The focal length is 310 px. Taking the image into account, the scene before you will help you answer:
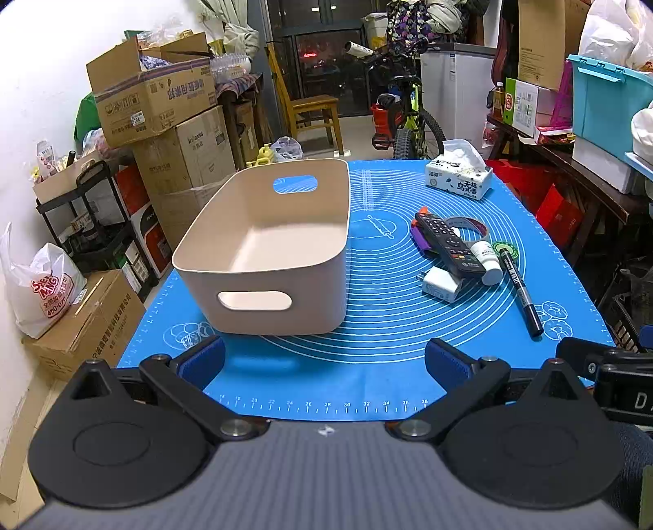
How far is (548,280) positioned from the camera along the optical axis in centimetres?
37.5

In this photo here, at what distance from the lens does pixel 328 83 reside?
289.9cm

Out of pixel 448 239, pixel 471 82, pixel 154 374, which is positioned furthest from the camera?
pixel 471 82

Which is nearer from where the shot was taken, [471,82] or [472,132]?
[471,82]

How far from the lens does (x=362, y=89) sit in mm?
2930

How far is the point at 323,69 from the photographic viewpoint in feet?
9.136

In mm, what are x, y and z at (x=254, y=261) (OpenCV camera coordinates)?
(-119, -8, 491)

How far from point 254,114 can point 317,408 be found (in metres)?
1.929

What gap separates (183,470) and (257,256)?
1.549 ft

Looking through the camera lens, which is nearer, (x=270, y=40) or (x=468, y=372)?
(x=468, y=372)

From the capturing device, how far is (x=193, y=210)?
1.121 metres

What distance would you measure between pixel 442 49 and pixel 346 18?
5.959ft

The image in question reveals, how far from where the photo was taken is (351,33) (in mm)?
2500

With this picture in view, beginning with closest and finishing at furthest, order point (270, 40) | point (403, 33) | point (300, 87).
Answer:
point (403, 33)
point (270, 40)
point (300, 87)

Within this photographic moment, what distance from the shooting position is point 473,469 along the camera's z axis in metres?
0.042

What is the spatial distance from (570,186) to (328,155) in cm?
172.7

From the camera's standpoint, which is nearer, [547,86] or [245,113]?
[547,86]

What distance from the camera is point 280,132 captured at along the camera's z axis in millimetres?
2186

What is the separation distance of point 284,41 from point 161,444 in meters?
3.430

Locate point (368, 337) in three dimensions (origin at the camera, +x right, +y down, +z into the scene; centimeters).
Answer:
(4.8, 8.3, 34.9)

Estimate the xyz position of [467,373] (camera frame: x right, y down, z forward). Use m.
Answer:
(0.050, 0.038, 0.096)

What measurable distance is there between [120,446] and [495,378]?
0.098 meters

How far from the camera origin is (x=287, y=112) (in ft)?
6.423
